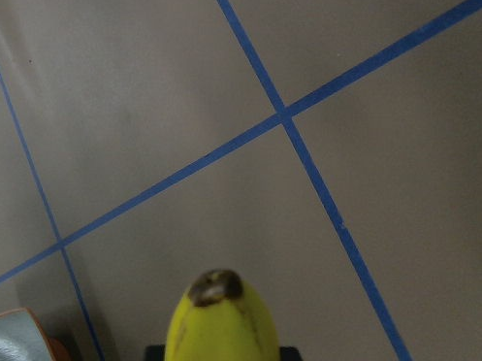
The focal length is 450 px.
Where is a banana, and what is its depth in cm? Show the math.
Position in the image: (222, 321)
Endpoints: (173, 315), (270, 315)
Apparent size = 270 − 173 = 97 px
Actual size ≈ 3.1 cm
Distance from the camera = focal length × actual size / apparent size = 450 × 3.1 / 97 = 14.4 cm
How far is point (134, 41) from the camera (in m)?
0.496
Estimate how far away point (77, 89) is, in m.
0.571
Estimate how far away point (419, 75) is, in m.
0.316
